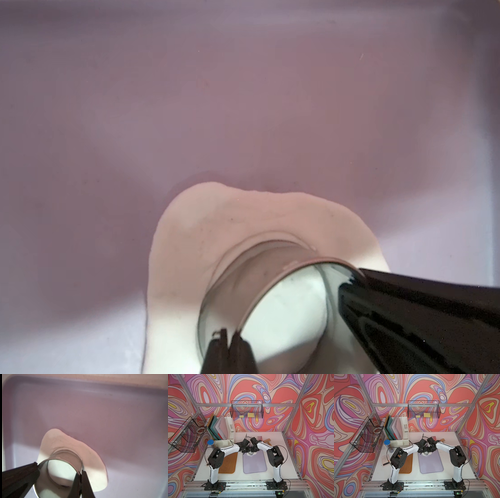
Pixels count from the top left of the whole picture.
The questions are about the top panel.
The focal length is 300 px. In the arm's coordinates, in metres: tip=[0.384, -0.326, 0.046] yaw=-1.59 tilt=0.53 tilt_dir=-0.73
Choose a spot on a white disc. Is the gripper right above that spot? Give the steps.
White disc: pixel (287, 328)
Going straight down, the gripper lands at: (201, 316)
Error right in the image ~ 0.037 m
Error up in the image ~ -0.009 m
Image right, in the arm's axes = (cos(yaw), sin(yaw)) = (cos(-1.59), sin(-1.59)) = (-0.019, -1.000)
Image up, in the arm's axes = (-sin(yaw), cos(yaw)) = (1.000, -0.019)
Move = error right * image right + error up * image up = 0.037 * (-0.019, -1.000) + (-0.009) * (1.000, -0.019) = (-0.010, -0.037) m
Goal = tip + move = (0.384, -0.326) + (-0.010, -0.037) = (0.374, -0.363) m
Distance to move = sqrt((-0.010)**2 + (-0.037)**2) = 0.038 m
Lined up (within 0.02 m)? 0.038 >= 0.02, so no
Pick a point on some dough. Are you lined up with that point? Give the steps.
Dough: pixel (195, 231)
Going straight down, the gripper lands at: (201, 316)
Error right in the image ~ -0.001 m
Error up in the image ~ 0.032 m
Image right, in the arm's axes = (cos(yaw), sin(yaw)) = (cos(-1.59), sin(-1.59)) = (-0.019, -1.000)
Image up, in the arm's axes = (-sin(yaw), cos(yaw)) = (1.000, -0.019)
Move = error right * image right + error up * image up = -0.001 * (-0.019, -1.000) + 0.032 * (1.000, -0.019) = (0.032, 0.000) m
Goal = tip + move = (0.384, -0.326) + (0.032, 0.000) = (0.416, -0.326) m
Distance to move = sqrt(0.032**2 + 0.000**2) = 0.032 m
Lined up (within 0.02 m)? 0.032 >= 0.02, so no
